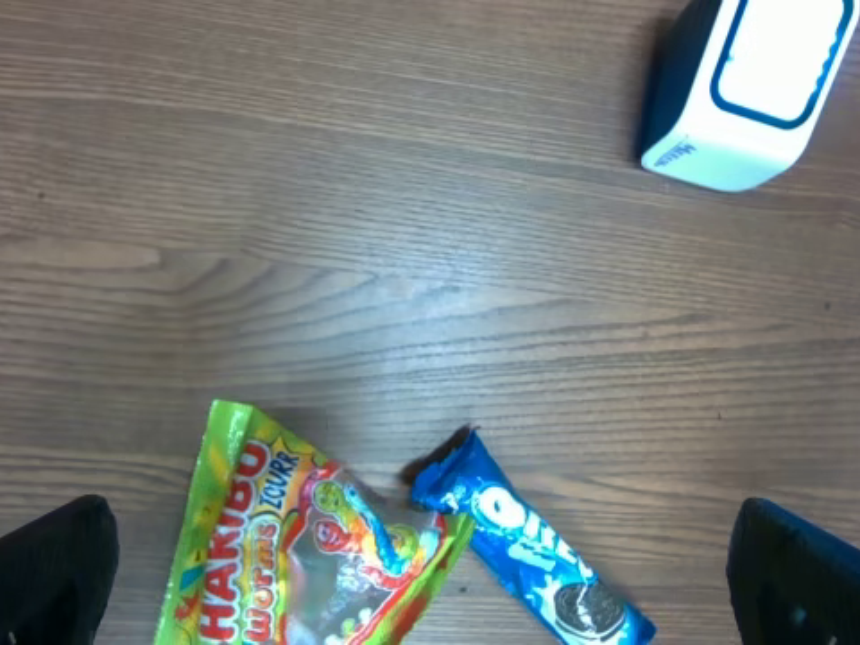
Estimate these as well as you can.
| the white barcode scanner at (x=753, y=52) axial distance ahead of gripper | 0.31 m |
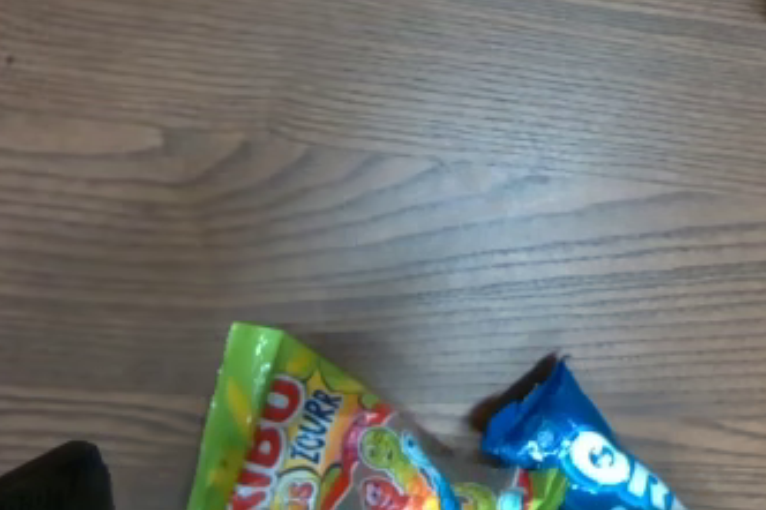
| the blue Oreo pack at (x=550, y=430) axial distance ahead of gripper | 0.20 m |
